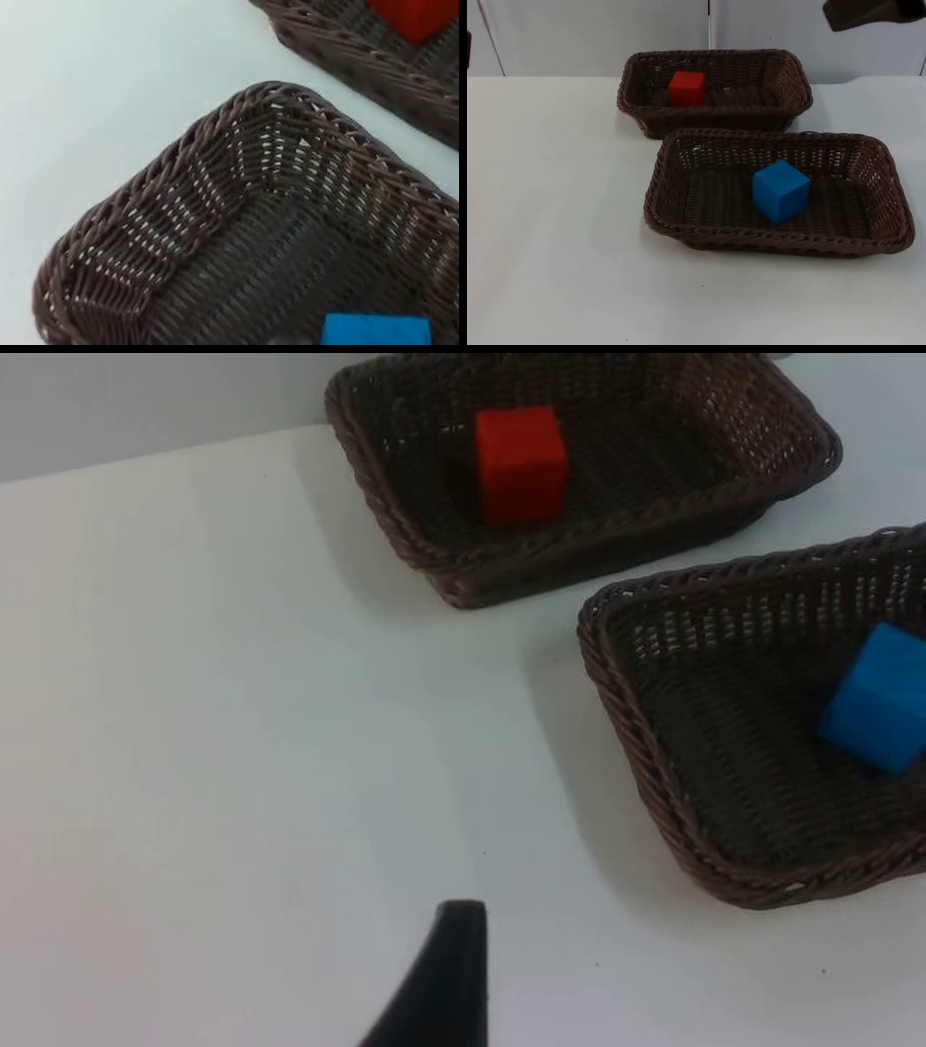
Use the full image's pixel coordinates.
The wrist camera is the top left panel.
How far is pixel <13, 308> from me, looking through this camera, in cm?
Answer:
43.3 cm
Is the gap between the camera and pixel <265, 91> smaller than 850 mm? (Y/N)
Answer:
Y
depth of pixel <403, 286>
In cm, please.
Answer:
41.4 cm
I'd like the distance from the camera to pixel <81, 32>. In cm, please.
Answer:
52.9 cm
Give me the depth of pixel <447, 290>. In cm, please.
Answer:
39.9 cm
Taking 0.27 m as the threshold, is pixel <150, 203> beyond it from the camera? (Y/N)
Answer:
Y
